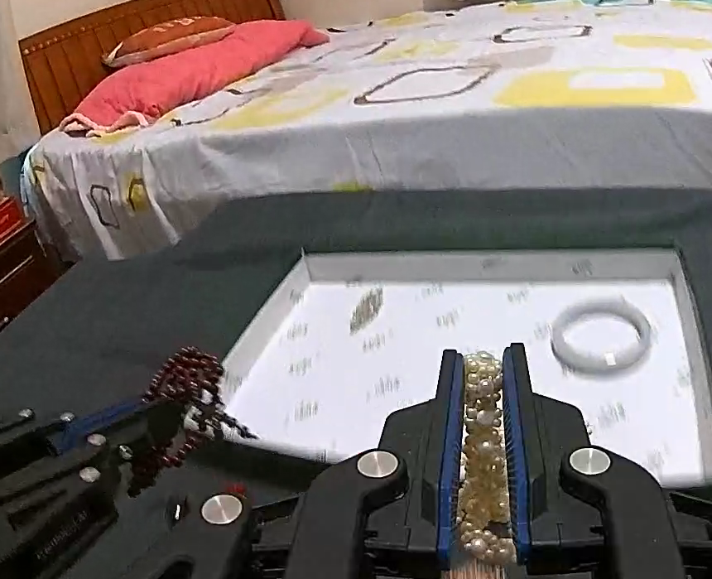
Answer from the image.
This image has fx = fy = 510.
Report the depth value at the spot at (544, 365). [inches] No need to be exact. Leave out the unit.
12
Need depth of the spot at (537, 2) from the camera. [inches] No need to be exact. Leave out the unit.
61
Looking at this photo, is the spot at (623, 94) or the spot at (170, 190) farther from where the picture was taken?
spot at (170, 190)
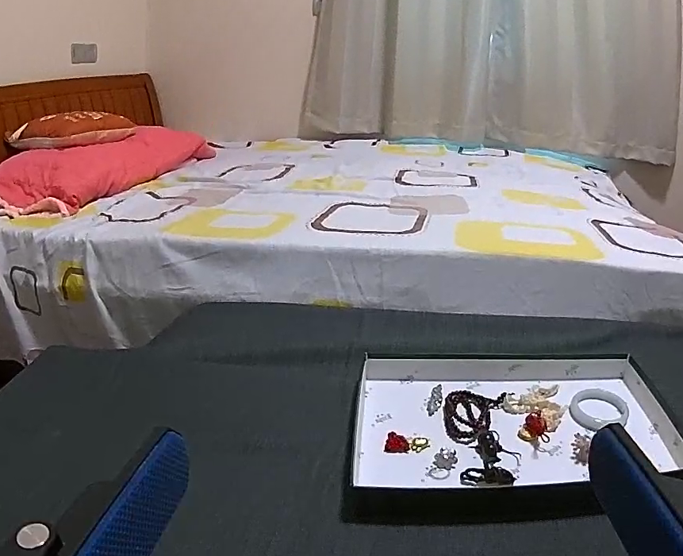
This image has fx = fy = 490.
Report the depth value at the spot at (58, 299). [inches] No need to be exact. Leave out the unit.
36
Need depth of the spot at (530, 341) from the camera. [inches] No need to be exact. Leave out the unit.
25
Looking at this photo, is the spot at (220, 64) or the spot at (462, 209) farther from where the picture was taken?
spot at (220, 64)
